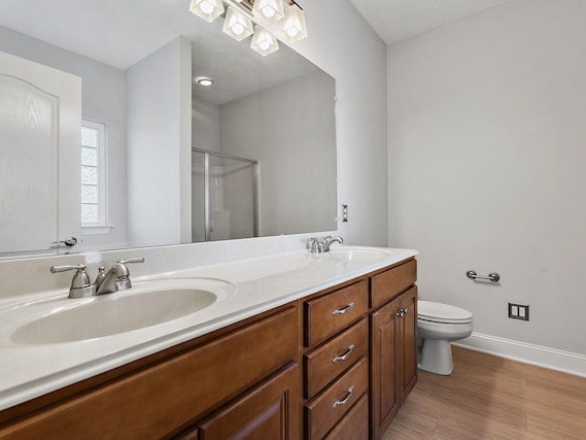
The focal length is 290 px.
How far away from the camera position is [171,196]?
1.09 m

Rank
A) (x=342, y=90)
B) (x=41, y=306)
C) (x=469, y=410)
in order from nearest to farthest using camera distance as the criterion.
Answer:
(x=41, y=306) < (x=469, y=410) < (x=342, y=90)

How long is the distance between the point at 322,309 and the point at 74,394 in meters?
0.64

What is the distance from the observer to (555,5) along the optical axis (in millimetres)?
1939

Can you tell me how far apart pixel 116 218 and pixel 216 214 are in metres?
0.38

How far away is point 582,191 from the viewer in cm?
186

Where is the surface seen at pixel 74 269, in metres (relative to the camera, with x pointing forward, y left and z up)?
(0.80, 0.58, -0.13)

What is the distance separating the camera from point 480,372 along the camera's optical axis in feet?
6.29

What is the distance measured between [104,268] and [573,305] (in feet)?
8.78

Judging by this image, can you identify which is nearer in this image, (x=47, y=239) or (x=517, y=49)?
(x=47, y=239)

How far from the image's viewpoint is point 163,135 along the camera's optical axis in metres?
1.06

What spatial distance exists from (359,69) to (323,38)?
20.3 inches

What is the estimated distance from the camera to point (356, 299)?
108cm

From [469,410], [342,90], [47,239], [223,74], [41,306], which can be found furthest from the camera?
[342,90]

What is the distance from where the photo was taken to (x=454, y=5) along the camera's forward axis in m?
2.18

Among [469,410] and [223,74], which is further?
[469,410]

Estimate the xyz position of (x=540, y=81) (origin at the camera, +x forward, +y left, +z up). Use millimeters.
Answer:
(1996, -1732, 966)

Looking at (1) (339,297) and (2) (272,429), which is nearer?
(2) (272,429)

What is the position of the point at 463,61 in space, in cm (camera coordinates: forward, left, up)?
(231, -138, 127)

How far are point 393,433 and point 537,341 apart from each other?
1392 mm

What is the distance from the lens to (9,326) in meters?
0.58

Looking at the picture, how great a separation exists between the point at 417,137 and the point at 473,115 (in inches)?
17.1

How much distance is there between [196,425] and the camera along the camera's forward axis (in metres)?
0.55
